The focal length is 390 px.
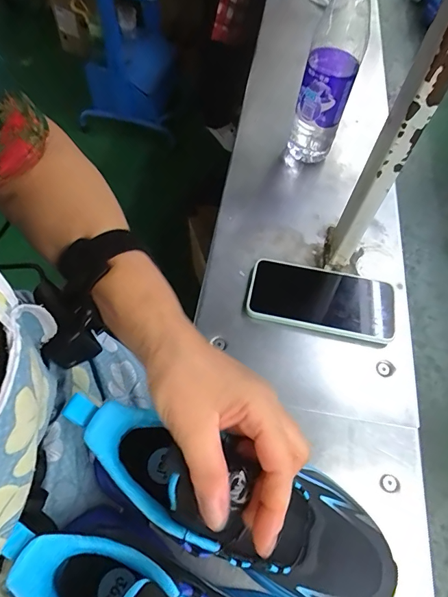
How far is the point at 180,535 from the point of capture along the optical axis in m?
0.243

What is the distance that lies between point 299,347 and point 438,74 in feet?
0.902

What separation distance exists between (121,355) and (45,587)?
20.3 centimetres

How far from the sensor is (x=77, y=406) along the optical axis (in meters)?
0.269

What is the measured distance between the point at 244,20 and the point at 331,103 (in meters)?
0.833

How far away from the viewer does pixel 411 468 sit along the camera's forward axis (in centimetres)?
36.4

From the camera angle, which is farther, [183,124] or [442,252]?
[183,124]

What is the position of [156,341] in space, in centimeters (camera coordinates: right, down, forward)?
(-4.1, 2.7, 24.4)

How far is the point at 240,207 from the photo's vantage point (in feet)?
1.685

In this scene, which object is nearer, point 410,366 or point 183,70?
point 410,366

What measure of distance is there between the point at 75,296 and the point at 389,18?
3.341 feet

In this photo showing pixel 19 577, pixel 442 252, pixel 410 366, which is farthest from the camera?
pixel 442 252

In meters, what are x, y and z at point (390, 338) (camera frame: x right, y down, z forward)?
(0.177, 0.043, 0.418)

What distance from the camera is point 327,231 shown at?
0.492 meters

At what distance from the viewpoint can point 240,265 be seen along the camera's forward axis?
0.465m

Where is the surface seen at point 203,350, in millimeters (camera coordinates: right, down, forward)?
(-13, 32, 245)

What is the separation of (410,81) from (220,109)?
3.862 ft

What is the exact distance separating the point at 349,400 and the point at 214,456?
0.740 ft

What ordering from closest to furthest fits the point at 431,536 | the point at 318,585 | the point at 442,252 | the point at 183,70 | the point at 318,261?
1. the point at 318,585
2. the point at 431,536
3. the point at 318,261
4. the point at 442,252
5. the point at 183,70

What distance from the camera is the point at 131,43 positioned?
54.27 inches

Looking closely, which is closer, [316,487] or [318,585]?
[318,585]

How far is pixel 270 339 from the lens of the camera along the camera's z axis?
0.435m

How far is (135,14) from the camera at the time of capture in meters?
1.328
